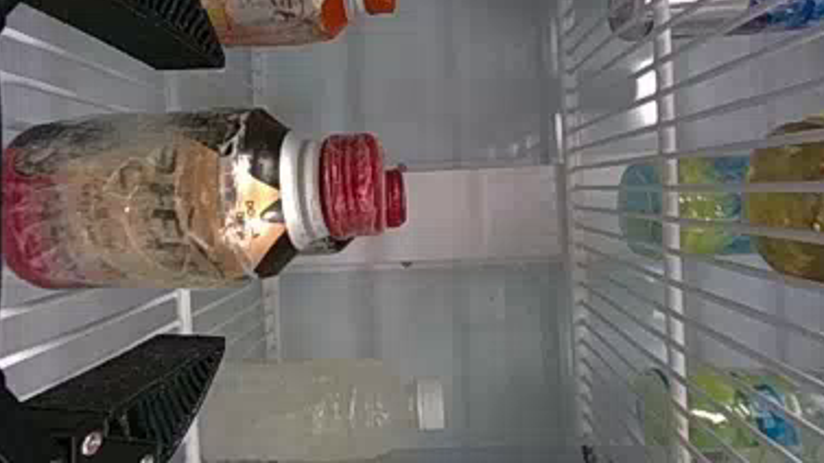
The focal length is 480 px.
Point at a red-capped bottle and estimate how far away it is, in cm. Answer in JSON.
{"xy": [147, 202], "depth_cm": 14.4}
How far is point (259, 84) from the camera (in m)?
0.455
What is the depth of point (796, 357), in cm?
44.2
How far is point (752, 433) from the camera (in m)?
0.191
